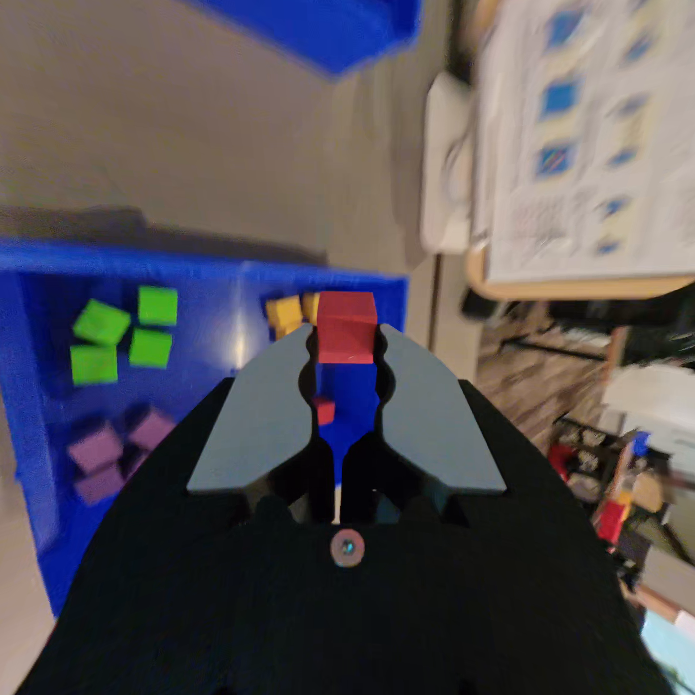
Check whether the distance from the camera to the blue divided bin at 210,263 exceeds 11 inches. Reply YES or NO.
NO
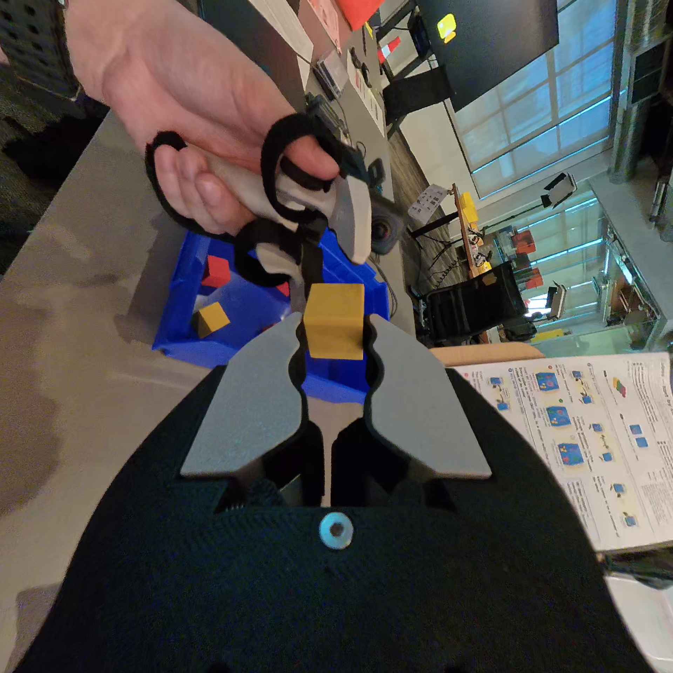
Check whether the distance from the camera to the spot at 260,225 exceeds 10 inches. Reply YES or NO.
NO
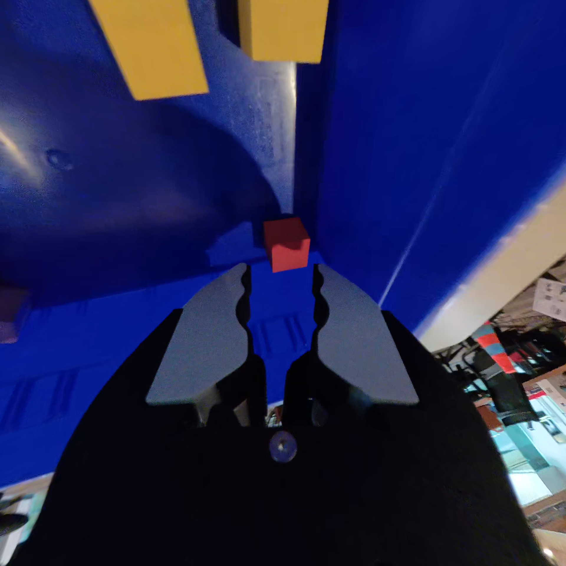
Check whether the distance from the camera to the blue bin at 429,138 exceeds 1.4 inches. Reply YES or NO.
YES
